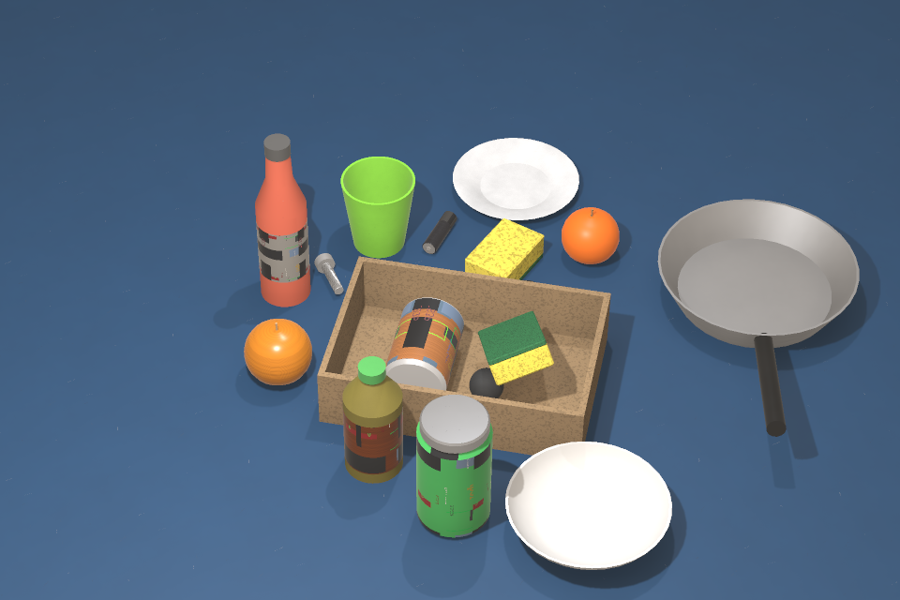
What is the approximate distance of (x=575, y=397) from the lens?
8.058 feet

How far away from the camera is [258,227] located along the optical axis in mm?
2496

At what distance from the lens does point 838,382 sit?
2.48 metres

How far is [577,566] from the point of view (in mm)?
2231

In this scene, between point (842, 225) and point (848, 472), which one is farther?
point (842, 225)

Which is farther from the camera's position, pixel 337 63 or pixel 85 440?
pixel 337 63

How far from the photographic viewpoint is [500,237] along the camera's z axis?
2602mm

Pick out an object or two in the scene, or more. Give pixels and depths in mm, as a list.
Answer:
- battery (440,232): 2636 mm
- jar (454,466): 2221 mm

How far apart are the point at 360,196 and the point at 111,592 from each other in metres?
0.63

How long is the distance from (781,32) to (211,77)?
0.79 metres

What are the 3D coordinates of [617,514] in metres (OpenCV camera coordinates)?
(0.182, 0.233, 2.328)

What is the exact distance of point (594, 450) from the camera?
2.36m

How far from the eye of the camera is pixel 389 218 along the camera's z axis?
2573 mm

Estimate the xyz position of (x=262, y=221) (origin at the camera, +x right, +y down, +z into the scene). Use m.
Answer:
(-0.218, -0.091, 2.480)

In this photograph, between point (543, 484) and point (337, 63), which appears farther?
point (337, 63)

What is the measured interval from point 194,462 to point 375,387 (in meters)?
0.24

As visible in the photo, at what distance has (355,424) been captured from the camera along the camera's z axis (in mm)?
2303

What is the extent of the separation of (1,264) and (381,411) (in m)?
0.60
